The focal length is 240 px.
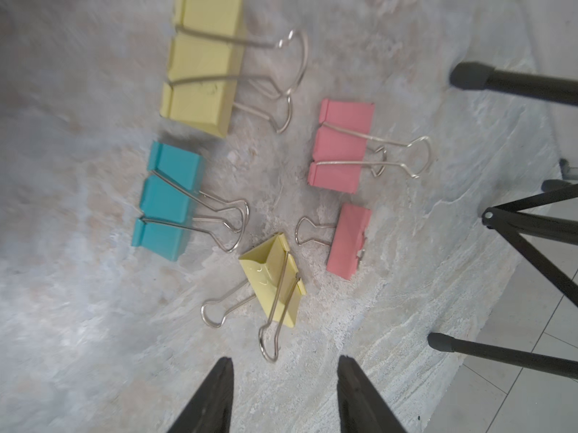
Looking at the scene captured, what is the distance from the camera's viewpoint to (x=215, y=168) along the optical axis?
0.141 m

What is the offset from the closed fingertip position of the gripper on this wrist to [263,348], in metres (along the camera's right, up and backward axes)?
(-0.019, -0.038, -0.087)

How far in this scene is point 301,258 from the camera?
18.1cm

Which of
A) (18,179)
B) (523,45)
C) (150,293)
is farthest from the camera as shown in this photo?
(523,45)

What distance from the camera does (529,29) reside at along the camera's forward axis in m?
0.249

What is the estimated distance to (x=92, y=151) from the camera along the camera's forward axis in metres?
0.114

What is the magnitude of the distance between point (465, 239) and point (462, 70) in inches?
6.48

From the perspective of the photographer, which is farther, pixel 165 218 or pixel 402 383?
pixel 402 383

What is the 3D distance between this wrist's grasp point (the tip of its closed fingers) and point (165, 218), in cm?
8.6

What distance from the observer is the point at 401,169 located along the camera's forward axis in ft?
0.686

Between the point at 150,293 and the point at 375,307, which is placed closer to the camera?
the point at 150,293

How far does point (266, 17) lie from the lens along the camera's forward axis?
5.44 inches

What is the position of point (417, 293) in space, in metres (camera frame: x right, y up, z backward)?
(0.138, -0.078, -0.259)

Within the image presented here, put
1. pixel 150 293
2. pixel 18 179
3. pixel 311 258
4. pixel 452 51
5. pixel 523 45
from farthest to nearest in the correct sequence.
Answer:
pixel 523 45 → pixel 452 51 → pixel 311 258 → pixel 150 293 → pixel 18 179

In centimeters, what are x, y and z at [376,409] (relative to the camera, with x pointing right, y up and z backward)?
(2.4, -4.9, -6.4)

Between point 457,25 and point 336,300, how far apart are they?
22.9 centimetres

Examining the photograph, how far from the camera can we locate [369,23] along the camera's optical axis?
0.549ft

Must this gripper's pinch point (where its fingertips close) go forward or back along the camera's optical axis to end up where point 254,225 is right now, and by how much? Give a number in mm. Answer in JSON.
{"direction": "forward", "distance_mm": 66}

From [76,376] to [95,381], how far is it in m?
0.010

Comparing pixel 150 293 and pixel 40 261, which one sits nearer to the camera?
pixel 40 261

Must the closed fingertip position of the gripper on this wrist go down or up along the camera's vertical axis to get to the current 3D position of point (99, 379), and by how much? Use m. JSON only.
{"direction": "down", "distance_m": 0.032}

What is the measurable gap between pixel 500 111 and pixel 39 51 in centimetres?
35.6

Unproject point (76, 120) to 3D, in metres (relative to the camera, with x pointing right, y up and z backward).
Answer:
(-0.095, 0.040, -0.109)

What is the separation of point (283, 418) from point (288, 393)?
1.00 inches

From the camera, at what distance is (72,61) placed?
0.347ft

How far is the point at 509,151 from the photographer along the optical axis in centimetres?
28.0

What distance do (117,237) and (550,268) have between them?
0.331 meters
